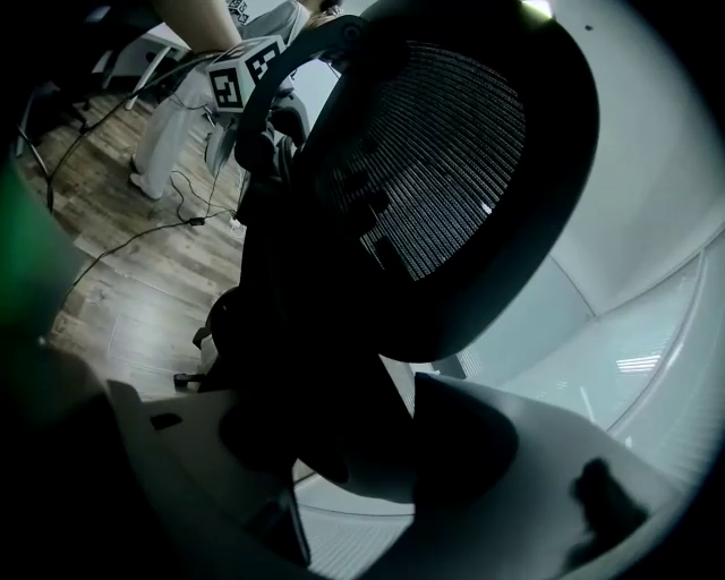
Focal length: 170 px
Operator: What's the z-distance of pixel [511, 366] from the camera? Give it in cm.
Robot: Pixel [511, 366] sits about 115.2 cm away.
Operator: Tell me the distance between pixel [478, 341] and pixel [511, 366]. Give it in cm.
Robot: Close to 37.7 cm.
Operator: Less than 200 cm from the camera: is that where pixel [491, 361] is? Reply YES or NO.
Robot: YES
